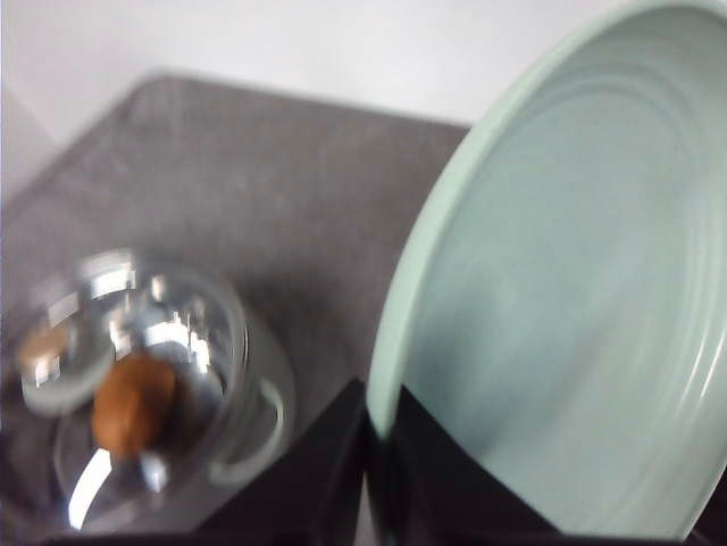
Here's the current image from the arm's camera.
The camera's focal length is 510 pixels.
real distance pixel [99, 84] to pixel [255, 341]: 89.3 cm
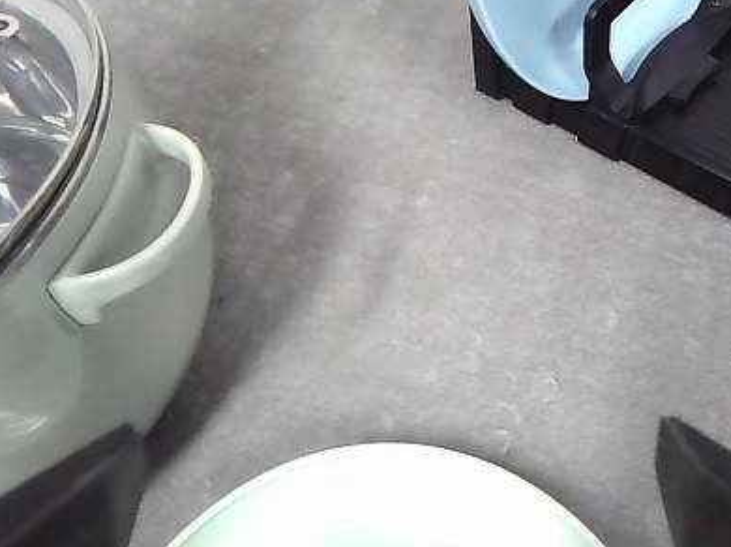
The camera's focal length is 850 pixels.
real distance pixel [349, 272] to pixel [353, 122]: 10.0 cm
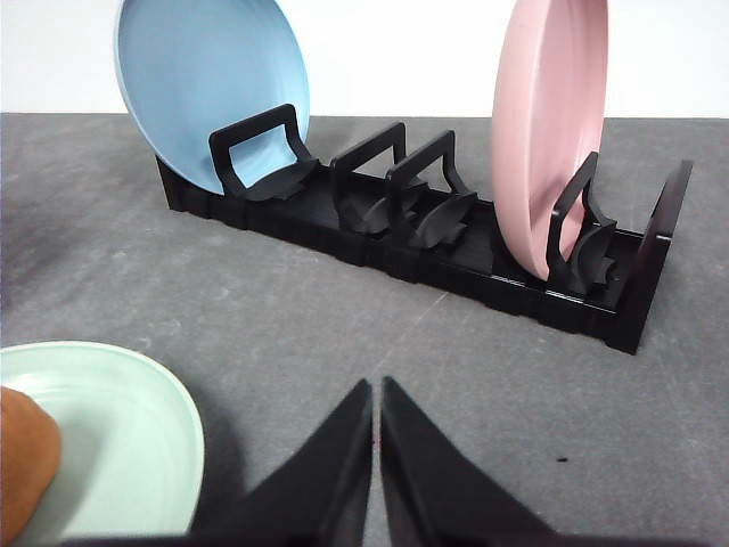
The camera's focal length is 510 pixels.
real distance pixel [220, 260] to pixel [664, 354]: 31.1 cm
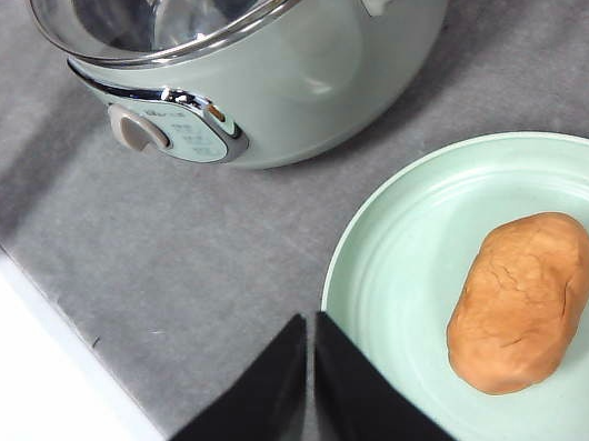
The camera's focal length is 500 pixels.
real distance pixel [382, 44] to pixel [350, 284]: 13.6 cm
